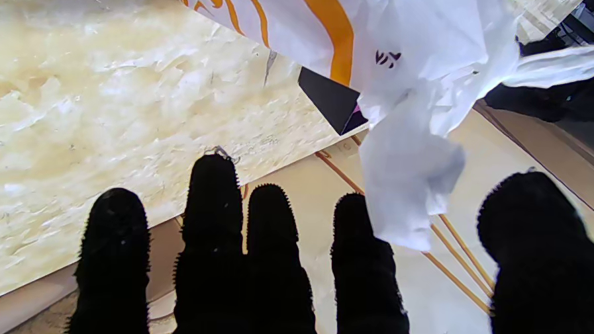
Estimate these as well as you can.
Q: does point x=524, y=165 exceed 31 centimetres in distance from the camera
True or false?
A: true
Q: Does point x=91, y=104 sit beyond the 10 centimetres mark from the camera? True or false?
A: true
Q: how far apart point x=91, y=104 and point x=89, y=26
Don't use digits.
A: six centimetres
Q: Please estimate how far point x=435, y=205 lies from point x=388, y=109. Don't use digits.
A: three centimetres
